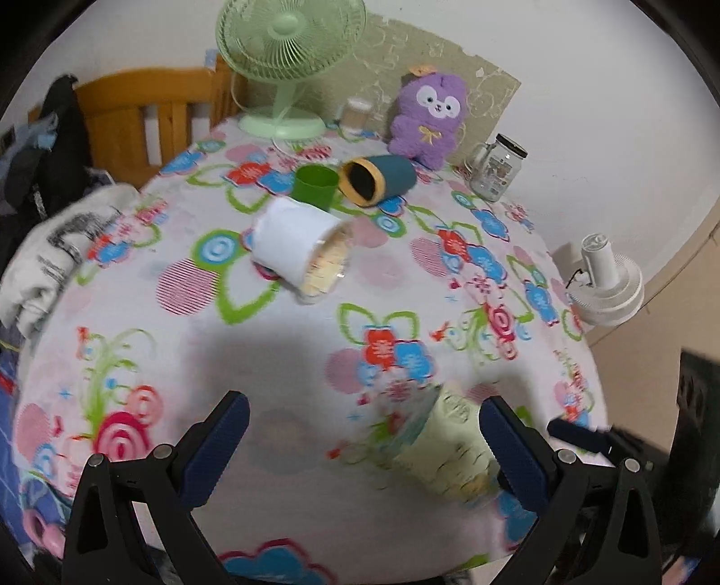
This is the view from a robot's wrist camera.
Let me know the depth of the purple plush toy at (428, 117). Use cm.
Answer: 41.8 cm
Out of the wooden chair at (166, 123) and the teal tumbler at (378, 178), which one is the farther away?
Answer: The wooden chair
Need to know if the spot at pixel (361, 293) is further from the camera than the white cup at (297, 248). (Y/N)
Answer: Y
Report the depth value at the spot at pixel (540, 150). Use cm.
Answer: 50.5 cm
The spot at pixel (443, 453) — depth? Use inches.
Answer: 5.6 in
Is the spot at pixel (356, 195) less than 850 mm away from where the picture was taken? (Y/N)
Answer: Y
